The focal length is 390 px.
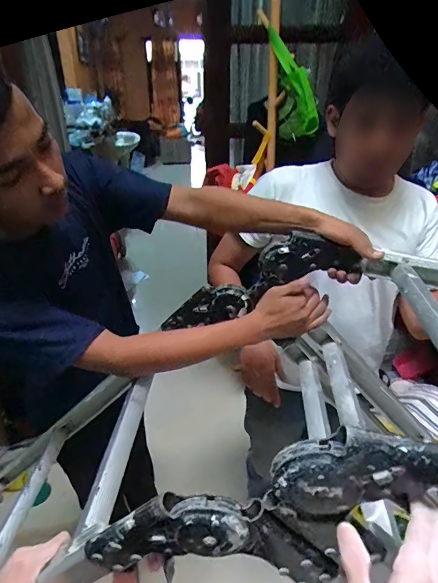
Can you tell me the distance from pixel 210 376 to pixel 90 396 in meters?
0.489

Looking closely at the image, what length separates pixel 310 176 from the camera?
0.857 metres

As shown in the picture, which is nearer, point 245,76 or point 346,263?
point 346,263

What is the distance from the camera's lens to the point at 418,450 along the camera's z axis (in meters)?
0.299

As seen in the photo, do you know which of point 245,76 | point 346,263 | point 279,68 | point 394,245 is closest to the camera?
point 346,263

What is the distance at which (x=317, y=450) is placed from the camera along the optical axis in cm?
31.1

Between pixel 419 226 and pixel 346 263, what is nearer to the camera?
pixel 346 263

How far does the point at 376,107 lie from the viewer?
2.229 feet

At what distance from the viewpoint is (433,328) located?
0.516 meters

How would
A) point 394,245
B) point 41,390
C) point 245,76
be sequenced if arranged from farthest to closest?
point 245,76 > point 41,390 > point 394,245

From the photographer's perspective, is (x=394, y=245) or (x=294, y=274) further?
(x=394, y=245)

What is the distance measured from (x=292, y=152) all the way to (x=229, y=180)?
23.9cm

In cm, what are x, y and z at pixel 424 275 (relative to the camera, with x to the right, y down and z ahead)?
(35.3, -2.7, 67.4)

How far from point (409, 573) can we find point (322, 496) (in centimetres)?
7.8

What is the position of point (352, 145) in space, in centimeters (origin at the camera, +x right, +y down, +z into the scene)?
(25.2, -27.7, 73.8)

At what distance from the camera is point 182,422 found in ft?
4.257

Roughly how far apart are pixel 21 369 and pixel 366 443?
4.698 ft

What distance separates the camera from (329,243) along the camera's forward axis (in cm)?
64.1

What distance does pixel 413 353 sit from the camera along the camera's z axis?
1922 millimetres

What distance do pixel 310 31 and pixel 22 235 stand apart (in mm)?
1604

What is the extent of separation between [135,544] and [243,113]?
1809mm

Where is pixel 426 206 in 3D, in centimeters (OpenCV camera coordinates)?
(44.4, -18.2, 83.7)

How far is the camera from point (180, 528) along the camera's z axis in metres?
0.362
